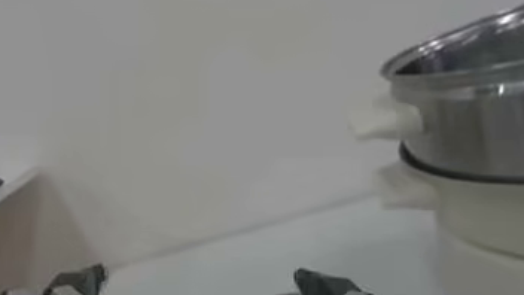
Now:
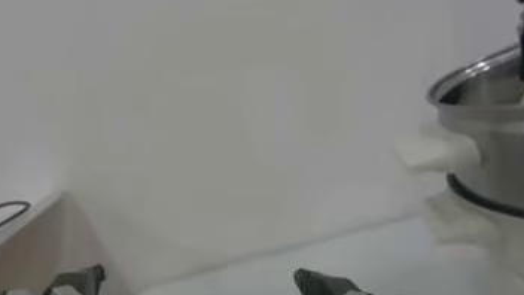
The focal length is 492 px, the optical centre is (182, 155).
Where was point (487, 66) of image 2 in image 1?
[439, 44]
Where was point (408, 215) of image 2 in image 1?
[373, 192]
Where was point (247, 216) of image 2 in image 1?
[219, 194]
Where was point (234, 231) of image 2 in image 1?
[206, 209]
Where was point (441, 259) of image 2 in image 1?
[400, 232]
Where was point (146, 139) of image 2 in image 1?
[119, 118]
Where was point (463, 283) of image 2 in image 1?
[419, 253]
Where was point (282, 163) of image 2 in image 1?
[252, 142]
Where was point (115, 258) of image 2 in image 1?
[89, 236]
